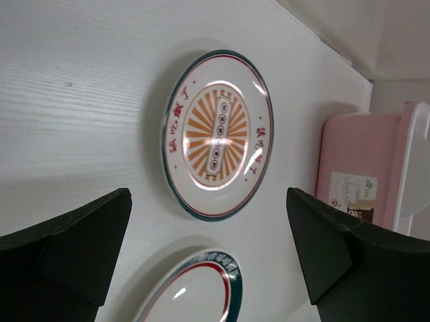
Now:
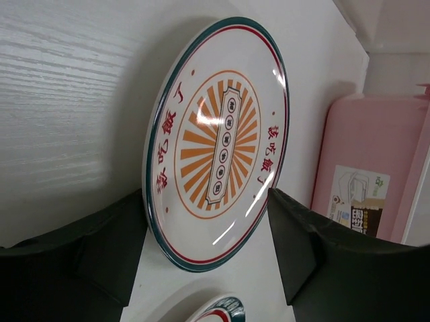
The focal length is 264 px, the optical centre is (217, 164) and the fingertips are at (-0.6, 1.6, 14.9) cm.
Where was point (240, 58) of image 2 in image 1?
[228, 76]
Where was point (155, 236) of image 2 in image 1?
[166, 178]
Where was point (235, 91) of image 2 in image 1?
[226, 98]
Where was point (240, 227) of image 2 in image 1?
[233, 199]
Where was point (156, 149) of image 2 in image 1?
[169, 124]
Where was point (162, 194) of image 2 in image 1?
[172, 155]
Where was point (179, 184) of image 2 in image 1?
[185, 153]
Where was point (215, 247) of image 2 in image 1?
[212, 207]
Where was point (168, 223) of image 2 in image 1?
[176, 176]
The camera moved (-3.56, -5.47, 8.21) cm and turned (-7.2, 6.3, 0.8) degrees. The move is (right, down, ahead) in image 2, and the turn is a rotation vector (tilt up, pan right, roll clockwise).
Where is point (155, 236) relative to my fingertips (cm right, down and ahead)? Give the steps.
Same point in image 1: (166, 178)
Lens distortion: small
Without the rotation = (166, 178) rotated by (7.2, -6.3, -0.8) degrees = (135, 146)
Disparity in y = 146 - 236 = -90 px
Pixels from centre = 146 - 164 = -18 px
Depth = (focal length × move down - pixels from centre × move ahead) / disparity = (264 × (-5.47) - (-18) × 8.21) / (-90) = (-1444.08 - (-147.78)) / (-90) = -1296.3 / (-90) = 14.4 cm
Right of the camera = (x - centre x) × depth / focal length = (155 - 217) × 14.4 / 264 = -3.4 cm
Down from the camera = (y - centre y) × depth / focal length = (236 - 164) × 14.4 / 264 = 3.9 cm
From the fingertips = (right, down, depth) - fingertips = (-3.4, 3.9, 14.4) - (-0.6, 1.6, 14.9) = (-2.8, 2.3, -0.5) cm
Is that point where the fingertips would close? maybe
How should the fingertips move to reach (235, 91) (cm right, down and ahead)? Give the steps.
Same point in image 1: (226, 98)
Lens distortion: small
Without the rotation = (226, 98) rotated by (7.2, -6.3, -0.8) degrees = (195, 61)
Disparity in x = 195 - 235 = -40 px
Pixels from centre = 195 - 217 = -22 px
Depth = (focal length × move right - pixels from centre × move ahead) / disparity = (264 × (-3.56) - (-22) × 8.21) / (-40) = (-939.84 - (-180.62)) / (-40) = -759.22 / (-40) = 19.0 cm
Right of the camera = (x - centre x) × depth / focal length = (235 - 217) × 19.0 / 264 = 1.3 cm
Down from the camera = (y - centre y) × depth / focal length = (91 - 164) × 19.0 / 264 = -5.3 cm
From the fingertips = (right, down, depth) - fingertips = (1.3, -5.3, 19.0) - (-0.6, 1.6, 14.9) = (1.9, -6.9, 4.1) cm
Is that point where the fingertips would close? no
